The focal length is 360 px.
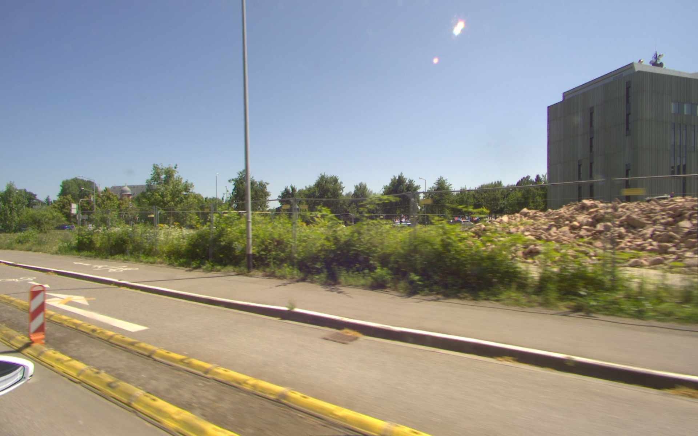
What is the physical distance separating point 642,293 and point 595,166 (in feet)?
227

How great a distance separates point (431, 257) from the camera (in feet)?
24.9

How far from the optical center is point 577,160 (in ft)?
216

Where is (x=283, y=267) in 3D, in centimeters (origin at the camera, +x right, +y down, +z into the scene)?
(-177, 110, 949)

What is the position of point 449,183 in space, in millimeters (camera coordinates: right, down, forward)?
(20827, -8311, 74592)

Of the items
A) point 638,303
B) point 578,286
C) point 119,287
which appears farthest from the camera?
point 119,287

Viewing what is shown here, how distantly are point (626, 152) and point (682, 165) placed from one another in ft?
32.0

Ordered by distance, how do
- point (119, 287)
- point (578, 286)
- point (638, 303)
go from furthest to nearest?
1. point (119, 287)
2. point (578, 286)
3. point (638, 303)

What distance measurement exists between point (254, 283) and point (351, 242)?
8.39 feet

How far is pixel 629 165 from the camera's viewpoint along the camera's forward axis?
5646cm

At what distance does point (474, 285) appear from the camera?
7176 mm

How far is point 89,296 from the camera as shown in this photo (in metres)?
7.67

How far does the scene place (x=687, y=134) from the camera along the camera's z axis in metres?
57.8

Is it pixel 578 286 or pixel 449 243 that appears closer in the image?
pixel 578 286

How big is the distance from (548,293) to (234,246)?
8.38 metres

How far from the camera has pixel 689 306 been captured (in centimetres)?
515

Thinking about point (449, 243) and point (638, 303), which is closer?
point (638, 303)

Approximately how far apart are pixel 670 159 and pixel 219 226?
72.2m

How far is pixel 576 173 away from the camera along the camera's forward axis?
65.9m

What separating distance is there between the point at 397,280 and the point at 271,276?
352 centimetres

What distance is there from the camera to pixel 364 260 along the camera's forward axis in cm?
852

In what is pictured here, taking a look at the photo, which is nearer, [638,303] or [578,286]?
[638,303]

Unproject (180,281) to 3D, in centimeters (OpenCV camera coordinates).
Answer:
(-426, 138, 897)
